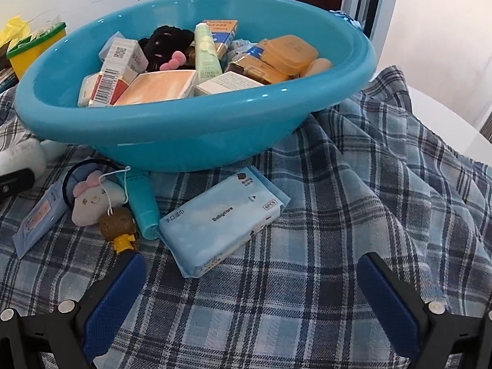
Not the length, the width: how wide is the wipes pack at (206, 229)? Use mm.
42
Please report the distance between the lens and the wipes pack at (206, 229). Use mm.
149
